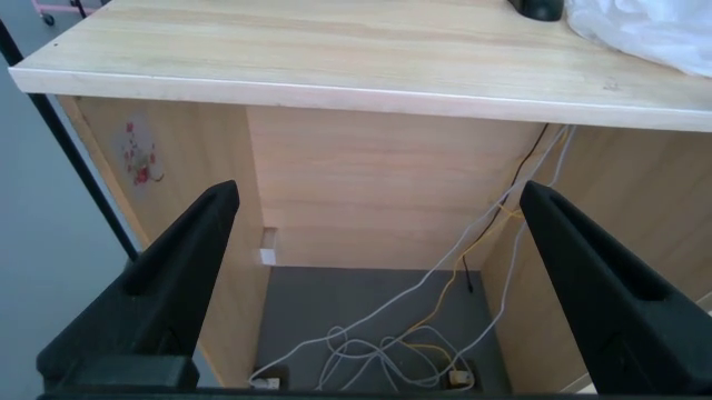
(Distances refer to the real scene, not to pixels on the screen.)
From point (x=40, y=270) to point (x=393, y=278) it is 113.3 centimeters.
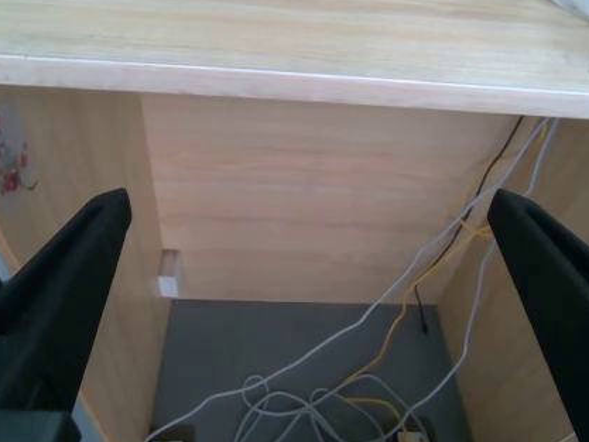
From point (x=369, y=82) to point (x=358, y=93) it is 0.9 centimeters.
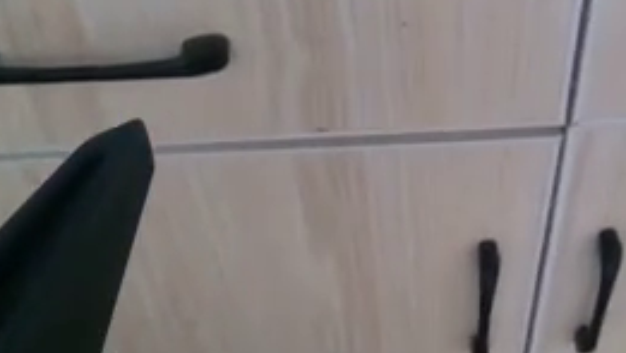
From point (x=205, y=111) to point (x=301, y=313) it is 21.2 centimeters.
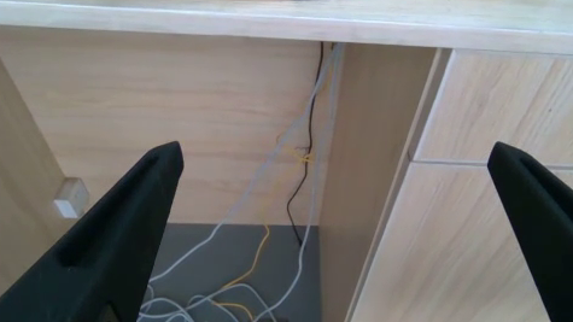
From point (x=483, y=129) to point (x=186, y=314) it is 94.1 centimeters.
